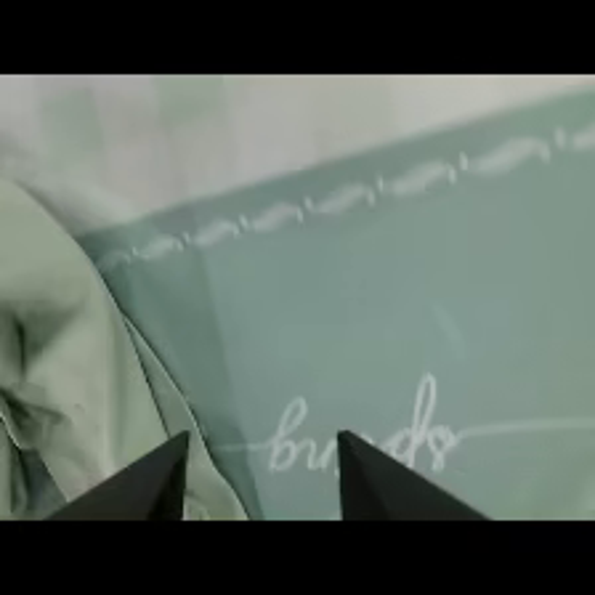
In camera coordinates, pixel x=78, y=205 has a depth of 352 mm.
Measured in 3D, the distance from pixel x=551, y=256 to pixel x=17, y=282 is 284 mm.
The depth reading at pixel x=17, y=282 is 360 mm.
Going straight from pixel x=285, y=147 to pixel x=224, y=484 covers 181 mm.
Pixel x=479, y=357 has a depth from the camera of 260 mm.
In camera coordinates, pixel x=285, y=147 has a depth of 287 mm.
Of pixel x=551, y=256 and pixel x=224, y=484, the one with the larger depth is pixel x=224, y=484.
